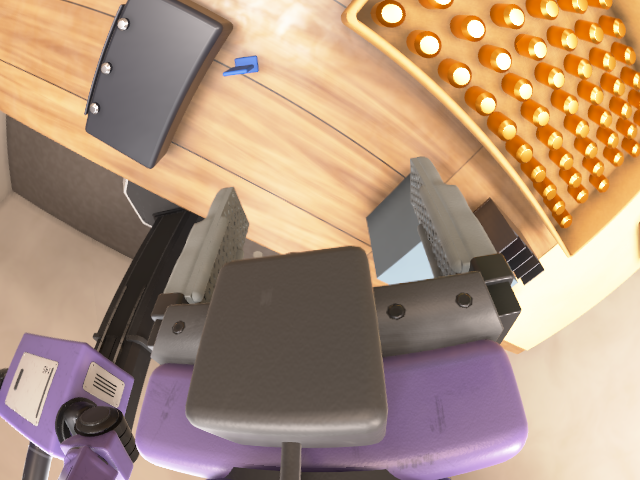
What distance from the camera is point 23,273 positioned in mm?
1056

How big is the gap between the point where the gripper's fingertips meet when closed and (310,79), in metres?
0.241

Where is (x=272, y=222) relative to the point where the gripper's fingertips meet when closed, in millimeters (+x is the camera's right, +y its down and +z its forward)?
(-82, -3, 325)

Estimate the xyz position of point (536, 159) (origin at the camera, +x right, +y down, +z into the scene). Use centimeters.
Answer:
(33.7, -12.5, 35.2)

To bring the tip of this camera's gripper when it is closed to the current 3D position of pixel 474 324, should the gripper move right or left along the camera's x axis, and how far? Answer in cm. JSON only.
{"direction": "right", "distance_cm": 3.4}

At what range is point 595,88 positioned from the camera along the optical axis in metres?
0.238

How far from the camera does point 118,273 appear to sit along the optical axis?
1.513 metres

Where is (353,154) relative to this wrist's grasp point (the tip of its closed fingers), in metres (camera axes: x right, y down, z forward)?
(0.045, -0.094, 0.240)

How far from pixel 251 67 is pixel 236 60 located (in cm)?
4.2

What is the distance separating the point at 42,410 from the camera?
0.293 meters

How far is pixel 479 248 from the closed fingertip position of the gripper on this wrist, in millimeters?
90

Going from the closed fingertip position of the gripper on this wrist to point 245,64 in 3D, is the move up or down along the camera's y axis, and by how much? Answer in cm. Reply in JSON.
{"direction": "up", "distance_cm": 18.9}

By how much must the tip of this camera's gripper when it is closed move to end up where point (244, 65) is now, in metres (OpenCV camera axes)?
(-0.090, -0.176, 0.131)

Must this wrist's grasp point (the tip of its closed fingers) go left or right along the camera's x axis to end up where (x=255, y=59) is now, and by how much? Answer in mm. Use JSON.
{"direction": "left", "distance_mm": 80}

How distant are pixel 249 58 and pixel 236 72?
55 mm

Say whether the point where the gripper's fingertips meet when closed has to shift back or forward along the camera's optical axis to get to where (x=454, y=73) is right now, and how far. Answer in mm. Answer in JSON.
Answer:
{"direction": "forward", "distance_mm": 105}

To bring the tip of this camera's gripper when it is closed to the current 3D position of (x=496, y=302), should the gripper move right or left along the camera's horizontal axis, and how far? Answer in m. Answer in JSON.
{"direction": "right", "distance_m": 0.050}

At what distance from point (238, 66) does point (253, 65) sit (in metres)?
0.018

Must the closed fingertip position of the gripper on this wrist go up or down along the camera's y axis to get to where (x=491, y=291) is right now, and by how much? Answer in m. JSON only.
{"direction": "down", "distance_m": 0.042}

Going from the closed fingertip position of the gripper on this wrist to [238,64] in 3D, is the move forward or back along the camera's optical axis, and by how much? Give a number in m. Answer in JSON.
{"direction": "forward", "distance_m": 0.146}
